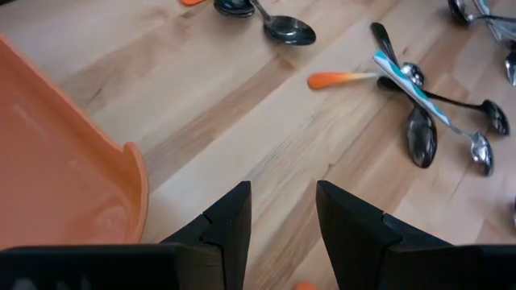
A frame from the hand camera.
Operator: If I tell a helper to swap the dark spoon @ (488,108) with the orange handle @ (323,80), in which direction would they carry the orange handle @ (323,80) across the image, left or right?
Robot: right
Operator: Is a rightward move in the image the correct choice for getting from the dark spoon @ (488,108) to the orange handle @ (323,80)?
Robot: no
